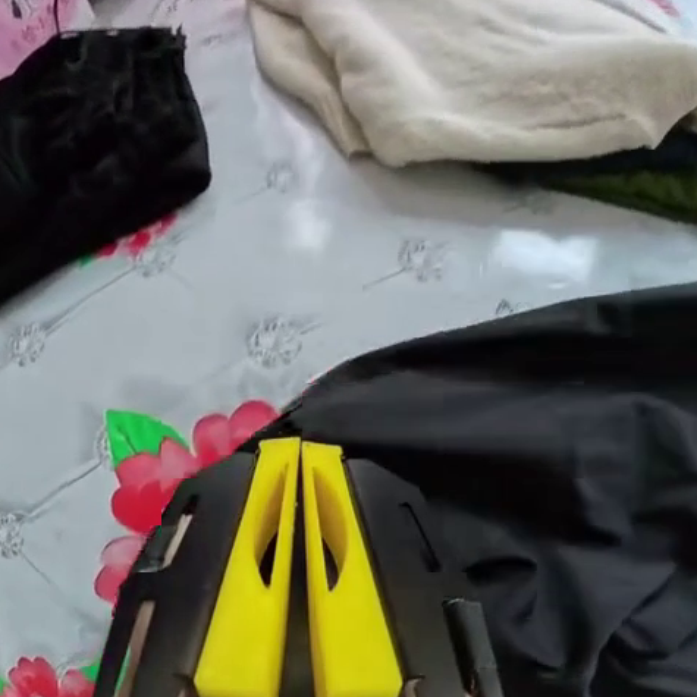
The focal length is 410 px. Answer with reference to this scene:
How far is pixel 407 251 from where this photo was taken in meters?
0.279

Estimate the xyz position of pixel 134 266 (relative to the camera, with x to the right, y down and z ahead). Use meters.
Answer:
(-0.146, -0.063, 0.265)

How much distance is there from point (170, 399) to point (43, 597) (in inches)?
6.42

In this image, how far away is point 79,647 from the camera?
17.7cm

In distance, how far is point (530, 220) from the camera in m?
0.299

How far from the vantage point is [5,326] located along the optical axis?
24.7cm

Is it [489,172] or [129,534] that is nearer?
[129,534]

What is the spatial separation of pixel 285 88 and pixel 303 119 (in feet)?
0.137

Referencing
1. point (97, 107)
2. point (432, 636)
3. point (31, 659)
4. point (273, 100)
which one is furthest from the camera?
point (273, 100)

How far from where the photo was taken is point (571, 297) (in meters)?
0.279

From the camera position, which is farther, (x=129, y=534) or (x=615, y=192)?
(x=615, y=192)

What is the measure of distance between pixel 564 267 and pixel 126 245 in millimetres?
315

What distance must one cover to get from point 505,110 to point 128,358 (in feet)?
1.034

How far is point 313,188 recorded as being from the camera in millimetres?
292

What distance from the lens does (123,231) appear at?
0.269 metres

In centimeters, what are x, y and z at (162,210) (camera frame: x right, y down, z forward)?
(-12.9, -10.4, 27.4)

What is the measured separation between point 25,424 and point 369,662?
0.920ft

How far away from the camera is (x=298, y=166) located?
29.9 cm

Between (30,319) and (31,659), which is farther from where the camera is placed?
(30,319)

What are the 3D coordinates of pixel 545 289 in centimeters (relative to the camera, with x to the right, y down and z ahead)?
(13.8, -4.6, 27.9)

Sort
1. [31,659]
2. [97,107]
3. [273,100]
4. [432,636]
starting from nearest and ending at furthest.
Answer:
[432,636] → [31,659] → [97,107] → [273,100]

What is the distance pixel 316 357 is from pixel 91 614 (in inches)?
8.57

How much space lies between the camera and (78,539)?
20.2 centimetres
